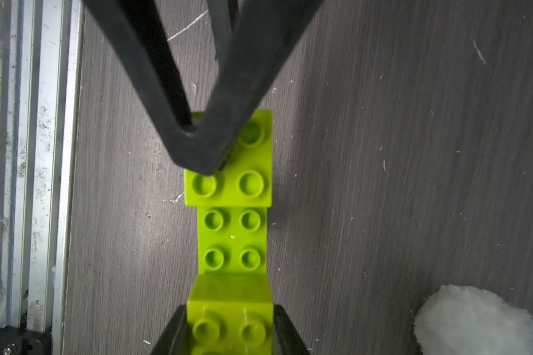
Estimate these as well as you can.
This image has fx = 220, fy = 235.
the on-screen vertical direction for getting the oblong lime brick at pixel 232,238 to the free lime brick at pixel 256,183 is up
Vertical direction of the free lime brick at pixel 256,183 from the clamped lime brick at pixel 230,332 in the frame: up
